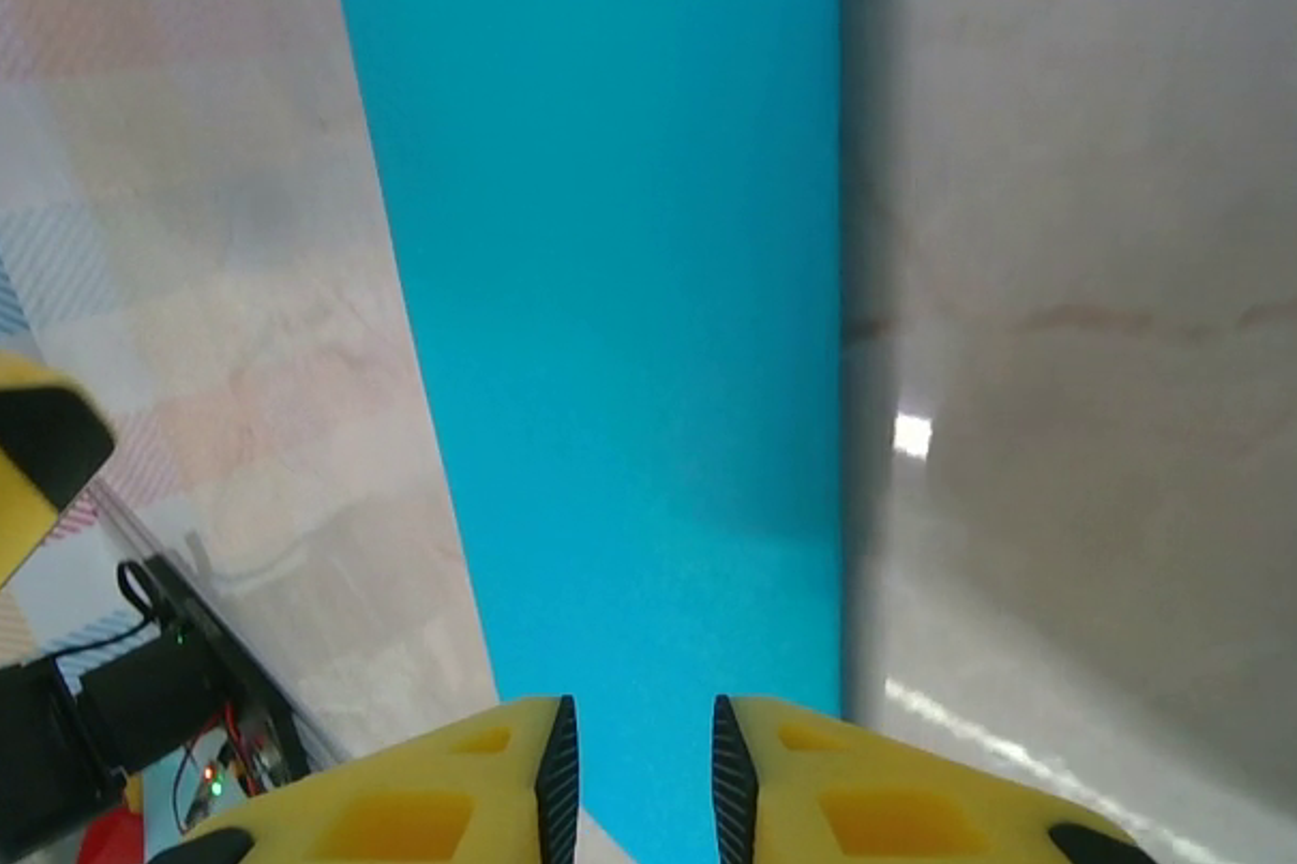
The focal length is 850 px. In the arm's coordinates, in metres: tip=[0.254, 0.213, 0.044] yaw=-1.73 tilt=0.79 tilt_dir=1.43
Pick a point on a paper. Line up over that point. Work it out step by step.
Paper: at (620, 288)
Where the gripper would land: (818, 601)
Error right in the image ≈ -0.037 m
Error up in the image ≈ 0.036 m
Image right, in the arm's axes = (cos(yaw), sin(yaw)) = (cos(-1.73), sin(-1.73)) = (-0.159, -0.987)
Image up, in the arm's axes = (-sin(yaw), cos(yaw)) = (0.987, -0.159)
Move = error right × image right + error up × image up = -0.037 × (-0.159, -0.987) + 0.036 × (0.987, -0.159) = (0.041, 0.031) m
Goal = tip + move = (0.254, 0.213) + (0.041, 0.031) = (0.295, 0.244) m
Distance to move = √(0.041² + 0.031²) = 0.051 m
Already lined up (within 0.02 m)? 0.051 ≥ 0.02, so no
